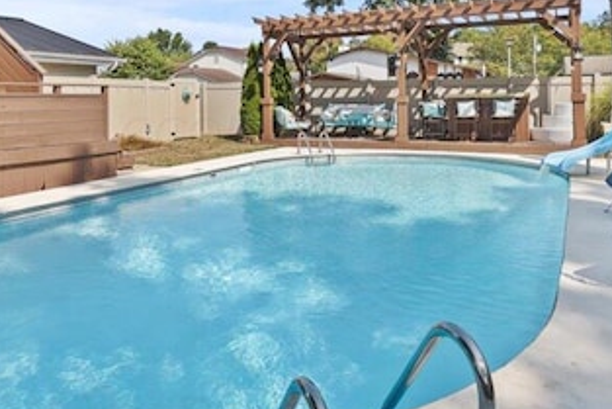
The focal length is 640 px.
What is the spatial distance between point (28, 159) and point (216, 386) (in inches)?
259

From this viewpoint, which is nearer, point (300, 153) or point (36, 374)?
point (36, 374)

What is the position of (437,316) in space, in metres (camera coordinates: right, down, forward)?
(0.97, 0.82, 5.13)

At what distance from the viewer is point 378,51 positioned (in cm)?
4060

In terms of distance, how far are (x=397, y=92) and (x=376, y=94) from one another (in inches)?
82.6

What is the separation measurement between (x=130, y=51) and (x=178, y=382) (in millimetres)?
37226

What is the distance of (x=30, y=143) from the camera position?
365 inches

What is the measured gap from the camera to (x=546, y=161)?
11042 millimetres

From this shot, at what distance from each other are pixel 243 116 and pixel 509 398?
15.9 m

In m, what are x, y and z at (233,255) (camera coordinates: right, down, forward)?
(-0.79, 0.52, 6.85)

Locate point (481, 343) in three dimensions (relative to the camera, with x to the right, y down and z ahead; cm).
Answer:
(114, 90, 453)

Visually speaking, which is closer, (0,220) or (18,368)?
(18,368)

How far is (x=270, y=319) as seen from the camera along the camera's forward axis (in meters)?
5.03

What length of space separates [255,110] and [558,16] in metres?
8.08

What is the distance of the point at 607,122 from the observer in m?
15.9

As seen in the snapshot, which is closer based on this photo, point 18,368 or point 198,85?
point 18,368

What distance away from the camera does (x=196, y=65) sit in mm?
44855

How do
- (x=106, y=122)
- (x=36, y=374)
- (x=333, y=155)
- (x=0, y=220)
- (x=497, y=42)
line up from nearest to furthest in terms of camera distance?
(x=36, y=374) < (x=0, y=220) < (x=106, y=122) < (x=333, y=155) < (x=497, y=42)

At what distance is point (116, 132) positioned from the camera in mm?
15600

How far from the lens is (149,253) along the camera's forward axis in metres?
6.79

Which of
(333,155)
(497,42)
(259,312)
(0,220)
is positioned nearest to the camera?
(259,312)

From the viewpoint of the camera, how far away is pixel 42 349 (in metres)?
4.33

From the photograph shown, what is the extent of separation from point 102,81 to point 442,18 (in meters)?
8.46
